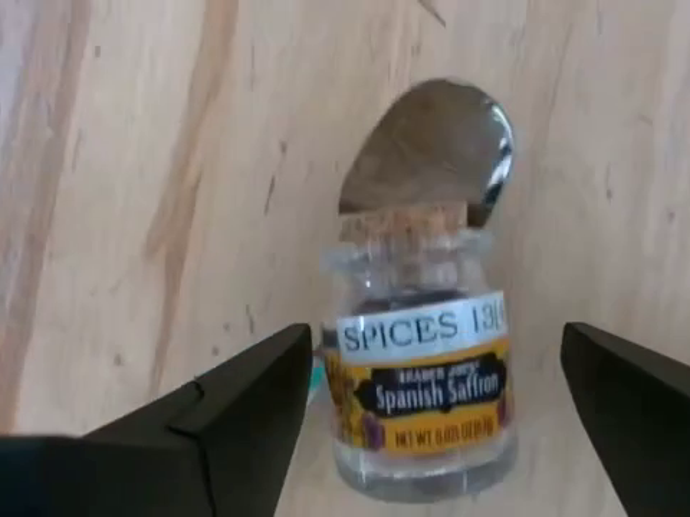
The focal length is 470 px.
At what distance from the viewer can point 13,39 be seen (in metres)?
0.157

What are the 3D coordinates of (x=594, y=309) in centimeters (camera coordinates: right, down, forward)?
(6.4, 1.3, 11.2)

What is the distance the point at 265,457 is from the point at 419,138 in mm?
77

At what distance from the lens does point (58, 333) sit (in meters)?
0.151

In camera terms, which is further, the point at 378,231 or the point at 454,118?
the point at 454,118

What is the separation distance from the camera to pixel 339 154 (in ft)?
0.424

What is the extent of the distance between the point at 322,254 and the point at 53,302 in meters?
0.087

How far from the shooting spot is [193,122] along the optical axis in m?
0.141

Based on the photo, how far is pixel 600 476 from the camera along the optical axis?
111 mm

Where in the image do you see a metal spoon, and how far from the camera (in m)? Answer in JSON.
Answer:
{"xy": [431, 150], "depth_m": 0.109}

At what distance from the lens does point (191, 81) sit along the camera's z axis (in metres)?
0.141

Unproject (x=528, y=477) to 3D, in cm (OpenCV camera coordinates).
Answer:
(4.8, 5.7, 11.6)

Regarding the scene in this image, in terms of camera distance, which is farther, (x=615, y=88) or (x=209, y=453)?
(x=615, y=88)

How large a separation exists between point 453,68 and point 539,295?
64 millimetres

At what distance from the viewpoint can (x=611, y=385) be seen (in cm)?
8.1

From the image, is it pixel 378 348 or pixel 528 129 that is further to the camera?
pixel 528 129

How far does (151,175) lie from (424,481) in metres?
0.114

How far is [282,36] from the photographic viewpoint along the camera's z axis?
134mm
